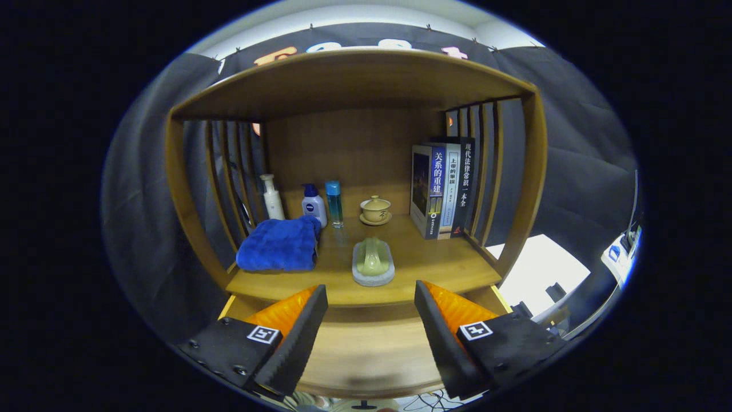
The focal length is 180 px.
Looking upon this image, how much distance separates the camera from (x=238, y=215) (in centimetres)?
34.1

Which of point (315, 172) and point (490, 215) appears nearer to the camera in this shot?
point (490, 215)

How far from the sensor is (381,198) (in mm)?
551

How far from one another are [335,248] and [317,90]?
0.375 m

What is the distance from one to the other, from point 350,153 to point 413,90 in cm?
27.7

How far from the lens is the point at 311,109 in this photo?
0.380 metres

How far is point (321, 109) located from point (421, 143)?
0.294 metres

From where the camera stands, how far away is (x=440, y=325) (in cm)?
7.3

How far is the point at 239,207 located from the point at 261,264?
17.0 centimetres

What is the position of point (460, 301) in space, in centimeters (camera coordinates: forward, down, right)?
(9.6, 7.1, 5.9)

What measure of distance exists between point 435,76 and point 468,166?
224 mm

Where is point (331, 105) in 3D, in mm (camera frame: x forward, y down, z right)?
(359, -278, -93)

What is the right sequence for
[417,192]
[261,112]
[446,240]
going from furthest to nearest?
[417,192], [446,240], [261,112]

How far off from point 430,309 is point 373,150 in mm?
473

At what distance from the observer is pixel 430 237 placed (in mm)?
418

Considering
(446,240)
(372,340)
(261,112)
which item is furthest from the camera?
(446,240)

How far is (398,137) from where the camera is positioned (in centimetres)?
47.3

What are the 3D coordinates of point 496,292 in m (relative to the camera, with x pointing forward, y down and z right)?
(0.241, 0.176, 0.228)

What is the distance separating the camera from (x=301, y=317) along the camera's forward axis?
0.086m

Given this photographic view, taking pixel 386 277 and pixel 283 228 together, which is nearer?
pixel 386 277

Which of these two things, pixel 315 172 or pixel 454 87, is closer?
pixel 454 87

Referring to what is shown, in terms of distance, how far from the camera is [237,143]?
12.53 inches

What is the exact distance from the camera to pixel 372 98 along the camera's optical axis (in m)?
0.324
